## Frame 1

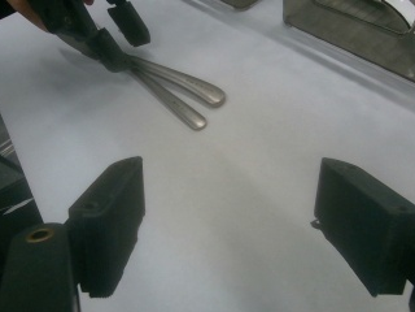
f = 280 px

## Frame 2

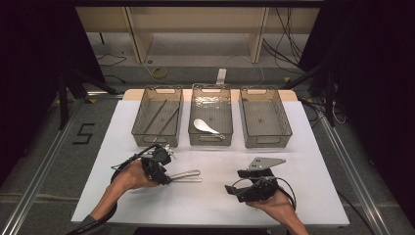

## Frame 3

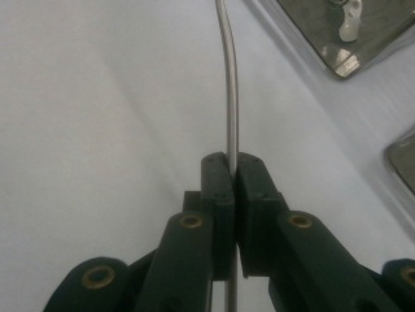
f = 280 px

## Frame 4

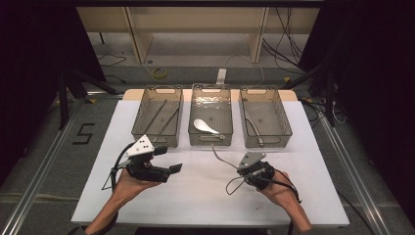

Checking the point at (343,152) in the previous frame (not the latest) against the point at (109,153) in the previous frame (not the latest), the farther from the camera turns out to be the point at (343,152) in the previous frame (not the latest).
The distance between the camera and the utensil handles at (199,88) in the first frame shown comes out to 9.6 in.
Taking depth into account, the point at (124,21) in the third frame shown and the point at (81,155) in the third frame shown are 3.5 in apart.
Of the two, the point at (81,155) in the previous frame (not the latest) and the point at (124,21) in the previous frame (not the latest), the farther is the point at (124,21) in the previous frame (not the latest).
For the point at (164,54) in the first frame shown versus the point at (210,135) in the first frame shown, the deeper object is the point at (164,54) in the first frame shown.
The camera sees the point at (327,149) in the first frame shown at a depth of 7.5 in.
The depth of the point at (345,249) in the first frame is 3.2 in.
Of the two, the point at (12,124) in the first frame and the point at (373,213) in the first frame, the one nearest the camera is the point at (373,213) in the first frame.
